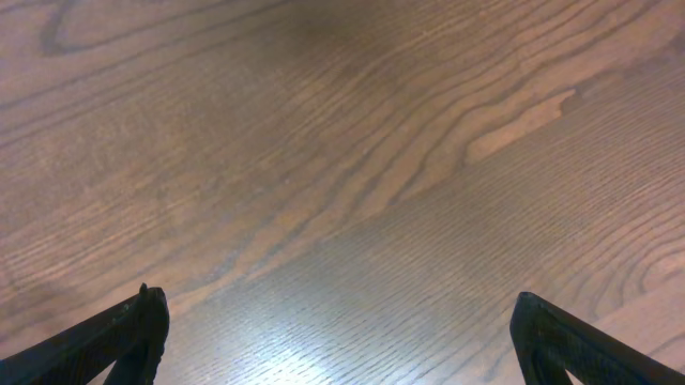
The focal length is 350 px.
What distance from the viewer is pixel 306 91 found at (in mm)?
305

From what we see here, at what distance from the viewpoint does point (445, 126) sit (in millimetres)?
310

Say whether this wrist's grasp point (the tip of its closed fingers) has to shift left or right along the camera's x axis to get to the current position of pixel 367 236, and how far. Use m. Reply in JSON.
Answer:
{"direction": "right", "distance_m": 0.025}

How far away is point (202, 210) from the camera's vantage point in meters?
0.298

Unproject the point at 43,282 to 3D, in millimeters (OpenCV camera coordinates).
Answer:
(-250, 78, 291)

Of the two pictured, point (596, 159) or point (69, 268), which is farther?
point (596, 159)

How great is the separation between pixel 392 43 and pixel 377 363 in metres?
0.283

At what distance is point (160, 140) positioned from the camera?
29.8 cm

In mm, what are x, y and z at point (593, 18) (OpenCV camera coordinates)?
(237, -161, 320)

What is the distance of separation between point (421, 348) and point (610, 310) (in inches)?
6.99

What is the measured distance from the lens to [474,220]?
30.9cm

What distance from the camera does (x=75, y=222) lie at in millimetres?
293

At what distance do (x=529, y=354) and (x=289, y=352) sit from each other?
0.250 metres

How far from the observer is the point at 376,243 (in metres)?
0.304

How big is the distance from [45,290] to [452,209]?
35.6 cm

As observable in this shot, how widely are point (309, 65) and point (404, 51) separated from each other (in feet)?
0.280

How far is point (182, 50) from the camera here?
301 mm

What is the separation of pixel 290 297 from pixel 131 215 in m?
0.154

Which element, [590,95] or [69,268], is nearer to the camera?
[69,268]

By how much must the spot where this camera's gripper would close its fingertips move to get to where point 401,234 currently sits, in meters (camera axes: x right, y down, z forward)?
(0.055, 0.004, 0.211)

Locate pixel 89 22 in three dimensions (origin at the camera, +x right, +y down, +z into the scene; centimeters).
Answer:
(-21.7, -14.6, 29.8)

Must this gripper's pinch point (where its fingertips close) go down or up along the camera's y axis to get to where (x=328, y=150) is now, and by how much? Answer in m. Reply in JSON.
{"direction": "up", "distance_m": 0.071}

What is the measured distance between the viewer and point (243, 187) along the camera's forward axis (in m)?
0.301

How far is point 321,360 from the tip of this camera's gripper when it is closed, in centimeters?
23.4
